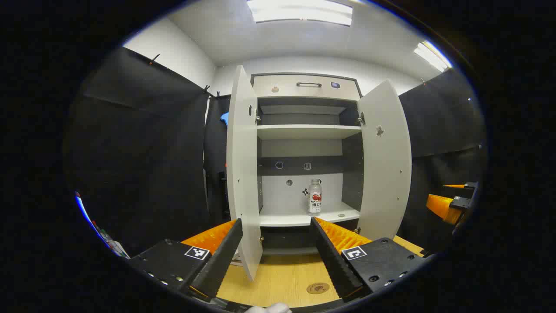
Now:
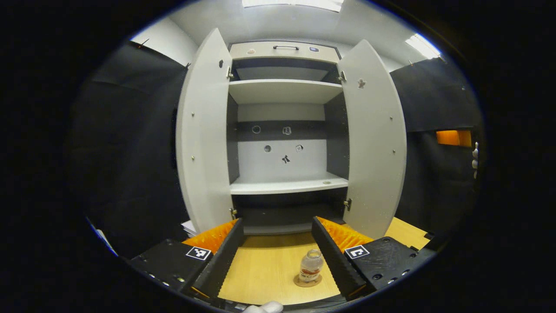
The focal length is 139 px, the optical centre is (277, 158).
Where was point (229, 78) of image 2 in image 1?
[257, 121]
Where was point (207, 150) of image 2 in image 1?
[246, 201]
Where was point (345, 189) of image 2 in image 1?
[357, 220]
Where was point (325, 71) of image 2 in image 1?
[345, 107]
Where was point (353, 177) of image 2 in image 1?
[364, 210]
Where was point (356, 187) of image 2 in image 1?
[365, 218]
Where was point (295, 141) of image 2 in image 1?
[314, 175]
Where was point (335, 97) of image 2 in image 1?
[353, 135]
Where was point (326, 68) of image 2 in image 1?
[346, 105]
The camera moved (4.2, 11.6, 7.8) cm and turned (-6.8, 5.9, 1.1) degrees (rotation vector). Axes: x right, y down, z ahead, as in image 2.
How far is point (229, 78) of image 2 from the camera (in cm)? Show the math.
Same point in image 1: (257, 121)
Lens distortion: too large to triangulate
Estimated depth ≈ 42.2 cm
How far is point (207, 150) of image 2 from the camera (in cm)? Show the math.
Same point in image 1: (246, 201)
Lens distortion: too large to triangulate
Estimated depth ≈ 29.6 cm
